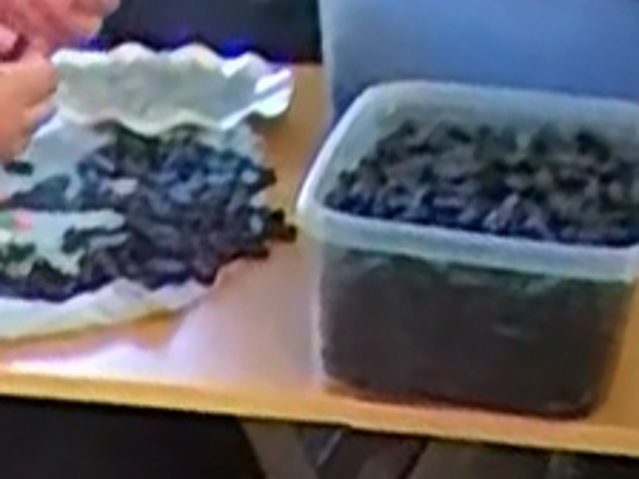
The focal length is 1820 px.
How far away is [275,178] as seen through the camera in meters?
1.12

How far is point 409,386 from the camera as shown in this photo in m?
0.85

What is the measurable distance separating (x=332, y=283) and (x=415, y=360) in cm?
5.3

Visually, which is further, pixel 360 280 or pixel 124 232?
pixel 124 232

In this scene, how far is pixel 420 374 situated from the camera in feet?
2.77

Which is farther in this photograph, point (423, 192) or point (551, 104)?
point (551, 104)

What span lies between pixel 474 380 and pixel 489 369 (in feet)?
0.04

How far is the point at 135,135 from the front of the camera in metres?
1.14

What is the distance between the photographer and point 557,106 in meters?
1.00

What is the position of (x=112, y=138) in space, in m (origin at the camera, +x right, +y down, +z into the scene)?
(-0.132, -0.065, 1.154)

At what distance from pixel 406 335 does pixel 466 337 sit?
0.087ft

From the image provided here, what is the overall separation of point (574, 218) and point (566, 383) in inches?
3.29

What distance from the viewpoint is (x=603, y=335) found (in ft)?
2.57

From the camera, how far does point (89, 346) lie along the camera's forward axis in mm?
874

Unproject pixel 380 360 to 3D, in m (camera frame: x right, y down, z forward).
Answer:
(0.028, 0.056, 0.850)

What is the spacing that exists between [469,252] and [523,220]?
0.05 metres

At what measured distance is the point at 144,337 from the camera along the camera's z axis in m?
0.90

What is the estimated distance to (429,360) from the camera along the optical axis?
2.743 feet

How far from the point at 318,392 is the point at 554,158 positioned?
176 mm

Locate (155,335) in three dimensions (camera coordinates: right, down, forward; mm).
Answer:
(-81, 48, 900)
